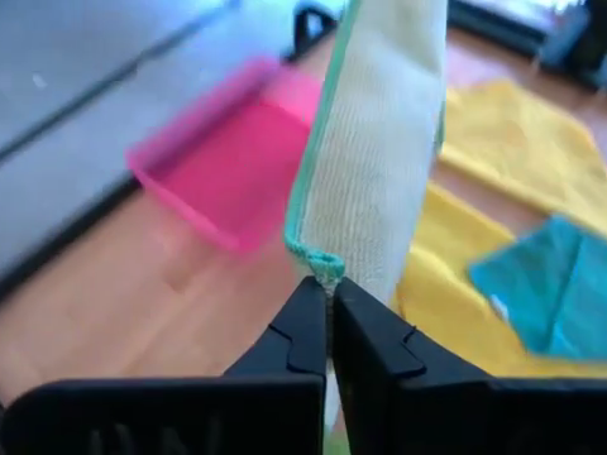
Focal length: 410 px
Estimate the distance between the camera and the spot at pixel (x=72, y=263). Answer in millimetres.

471 millimeters

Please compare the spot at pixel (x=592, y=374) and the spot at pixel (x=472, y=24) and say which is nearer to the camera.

the spot at pixel (x=592, y=374)

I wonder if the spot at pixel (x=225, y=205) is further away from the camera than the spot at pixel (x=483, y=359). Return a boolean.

true

